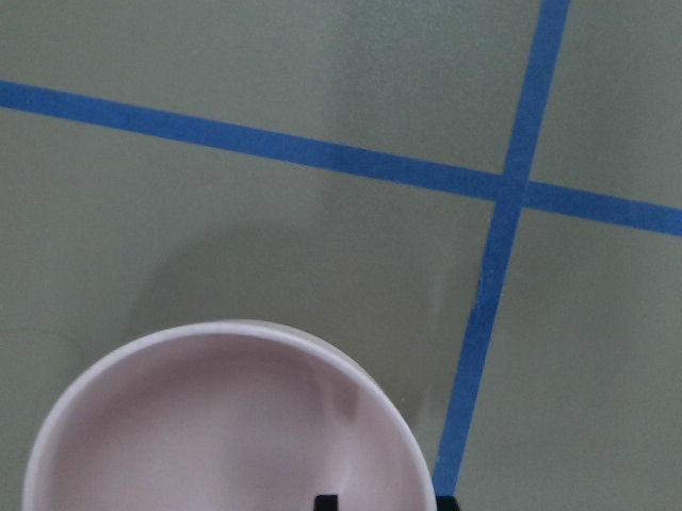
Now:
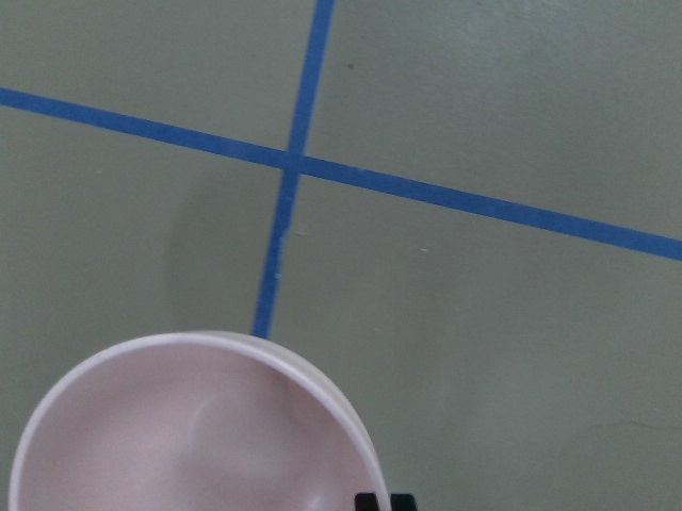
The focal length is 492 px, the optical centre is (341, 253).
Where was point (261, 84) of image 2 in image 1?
out of view
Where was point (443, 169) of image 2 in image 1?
out of view
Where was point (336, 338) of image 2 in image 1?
out of view
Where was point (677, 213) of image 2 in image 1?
[18, 48]
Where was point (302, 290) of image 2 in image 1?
out of view
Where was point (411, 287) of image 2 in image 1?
out of view
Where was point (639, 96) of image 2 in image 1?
out of view
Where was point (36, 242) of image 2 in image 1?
out of view
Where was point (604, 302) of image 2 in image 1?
out of view
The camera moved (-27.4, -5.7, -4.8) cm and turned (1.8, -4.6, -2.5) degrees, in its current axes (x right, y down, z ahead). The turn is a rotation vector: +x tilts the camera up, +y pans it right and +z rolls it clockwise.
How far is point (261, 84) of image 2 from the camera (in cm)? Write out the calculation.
In image 1: out of view, so can't triangulate
Estimated depth ≈ 26.8 cm
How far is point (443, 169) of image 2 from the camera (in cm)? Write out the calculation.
In image 1: out of view, so can't triangulate
Estimated depth ≈ 25.9 cm
